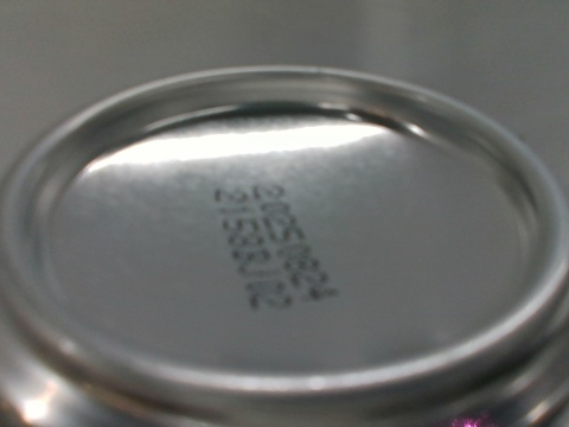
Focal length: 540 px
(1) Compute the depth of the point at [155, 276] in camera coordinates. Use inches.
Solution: About 8.1 in
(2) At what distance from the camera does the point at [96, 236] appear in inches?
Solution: About 8.5 in
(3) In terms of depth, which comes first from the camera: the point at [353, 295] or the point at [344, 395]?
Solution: The point at [344, 395]
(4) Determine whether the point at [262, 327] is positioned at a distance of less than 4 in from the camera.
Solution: No
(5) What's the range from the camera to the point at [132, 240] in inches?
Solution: About 8.6 in
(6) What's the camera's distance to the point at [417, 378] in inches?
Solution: About 7.1 in
